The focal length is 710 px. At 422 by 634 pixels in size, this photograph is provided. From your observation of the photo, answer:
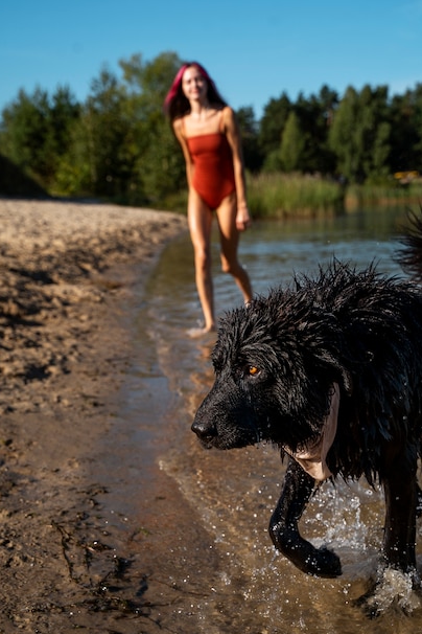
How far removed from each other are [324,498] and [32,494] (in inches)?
60.7

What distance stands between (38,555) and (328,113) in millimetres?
80707

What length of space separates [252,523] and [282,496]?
0.68 metres

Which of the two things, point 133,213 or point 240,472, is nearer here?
point 240,472

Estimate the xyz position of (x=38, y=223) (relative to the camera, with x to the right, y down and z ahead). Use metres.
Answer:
(-4.31, -2.33, 17.76)

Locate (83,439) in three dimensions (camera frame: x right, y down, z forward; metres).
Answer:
(-0.81, 0.78, 4.52)

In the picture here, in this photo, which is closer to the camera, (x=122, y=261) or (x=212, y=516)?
(x=212, y=516)

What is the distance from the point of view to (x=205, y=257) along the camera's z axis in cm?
745

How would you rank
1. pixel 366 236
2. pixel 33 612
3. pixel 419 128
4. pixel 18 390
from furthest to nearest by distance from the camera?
1. pixel 419 128
2. pixel 366 236
3. pixel 18 390
4. pixel 33 612

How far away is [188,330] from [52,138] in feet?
163

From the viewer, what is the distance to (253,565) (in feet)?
10.4

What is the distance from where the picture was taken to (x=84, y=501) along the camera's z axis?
3.64 meters

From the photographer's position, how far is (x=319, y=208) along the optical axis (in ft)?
106

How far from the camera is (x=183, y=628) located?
8.76ft

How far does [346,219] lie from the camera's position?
95.3 ft

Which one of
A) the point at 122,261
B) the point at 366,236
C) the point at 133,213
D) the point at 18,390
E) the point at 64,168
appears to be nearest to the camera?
the point at 18,390

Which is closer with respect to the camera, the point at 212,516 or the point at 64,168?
the point at 212,516

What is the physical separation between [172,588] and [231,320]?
114 centimetres

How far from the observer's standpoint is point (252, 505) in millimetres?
3719

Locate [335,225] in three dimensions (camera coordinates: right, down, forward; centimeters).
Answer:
(446, -326, 2546)

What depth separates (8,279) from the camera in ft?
29.0

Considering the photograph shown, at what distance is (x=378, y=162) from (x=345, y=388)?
156 feet

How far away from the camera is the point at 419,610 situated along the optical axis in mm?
2812
